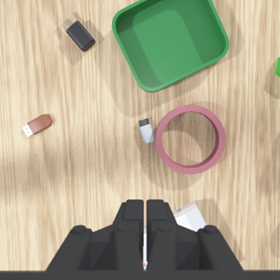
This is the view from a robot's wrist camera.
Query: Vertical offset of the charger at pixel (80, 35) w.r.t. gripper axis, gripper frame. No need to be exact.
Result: Up: 13cm
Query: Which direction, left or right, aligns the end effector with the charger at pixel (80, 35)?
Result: Left
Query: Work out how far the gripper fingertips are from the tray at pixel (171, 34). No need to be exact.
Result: 34cm
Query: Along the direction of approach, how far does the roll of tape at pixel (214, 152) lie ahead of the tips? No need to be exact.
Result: 28cm
